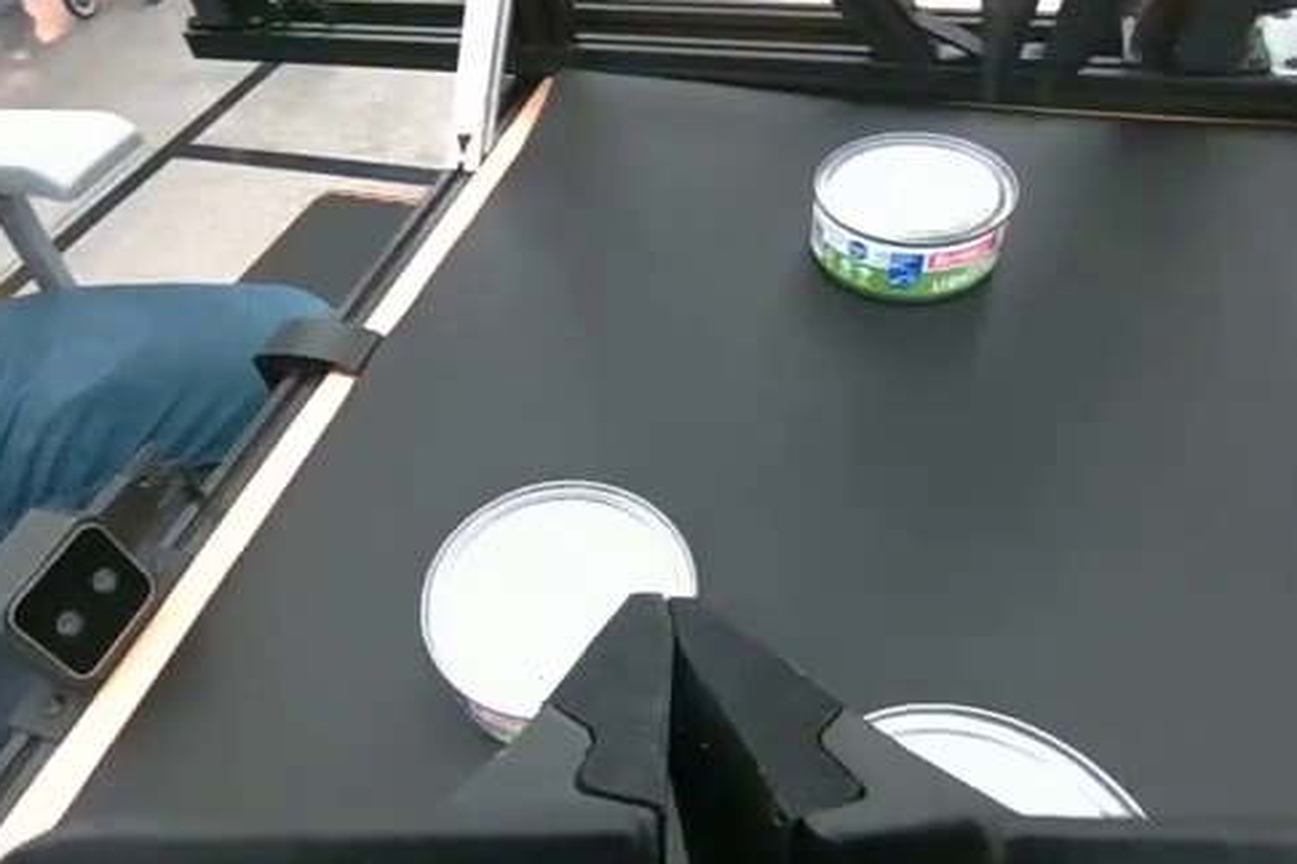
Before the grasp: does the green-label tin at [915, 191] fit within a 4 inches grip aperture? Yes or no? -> yes
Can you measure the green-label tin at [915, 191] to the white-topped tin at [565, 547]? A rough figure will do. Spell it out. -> nine inches
